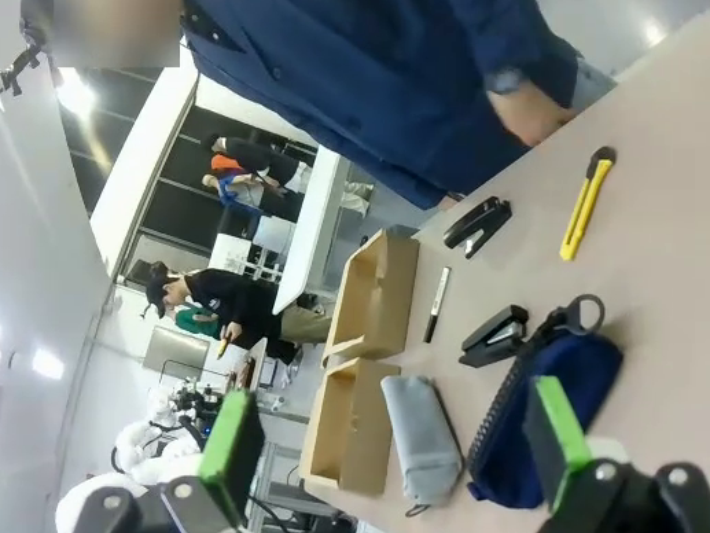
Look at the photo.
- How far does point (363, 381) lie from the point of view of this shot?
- 34.0 inches
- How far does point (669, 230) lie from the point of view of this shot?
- 16.3 inches
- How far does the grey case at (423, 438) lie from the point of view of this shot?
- 25.1 inches
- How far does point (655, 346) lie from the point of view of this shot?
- 15.5 inches
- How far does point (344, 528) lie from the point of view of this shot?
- 95.5 inches
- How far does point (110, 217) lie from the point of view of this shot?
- 212.8 inches
